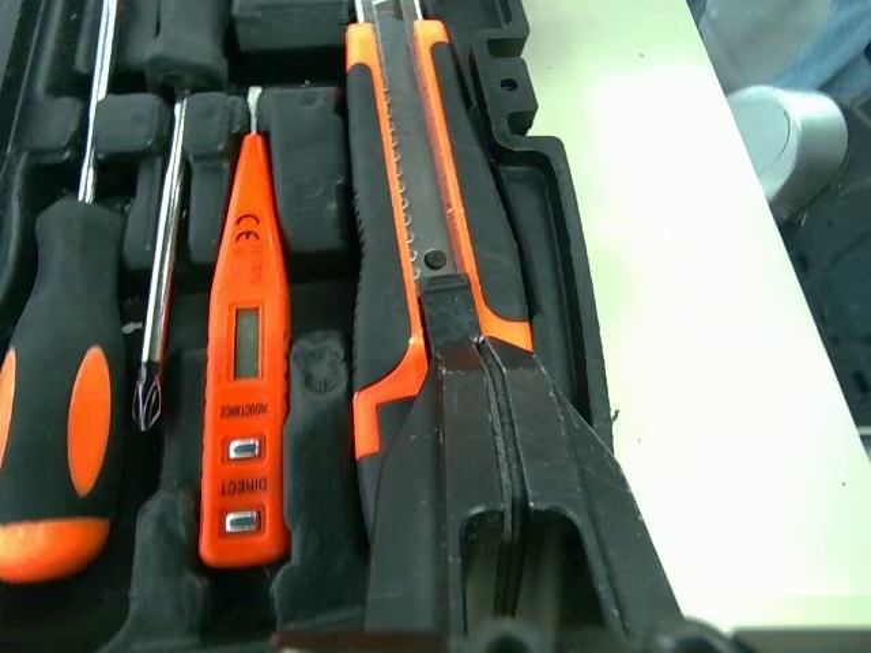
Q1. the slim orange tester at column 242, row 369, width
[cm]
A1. Around 1.7cm.

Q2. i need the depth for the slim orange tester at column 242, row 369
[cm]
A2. Around 11.6cm.

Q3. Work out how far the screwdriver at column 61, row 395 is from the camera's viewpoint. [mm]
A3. Around 110mm.

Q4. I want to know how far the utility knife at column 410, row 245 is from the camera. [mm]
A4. Around 121mm.

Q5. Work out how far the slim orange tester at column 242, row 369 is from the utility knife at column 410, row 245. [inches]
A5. Around 1.8in.

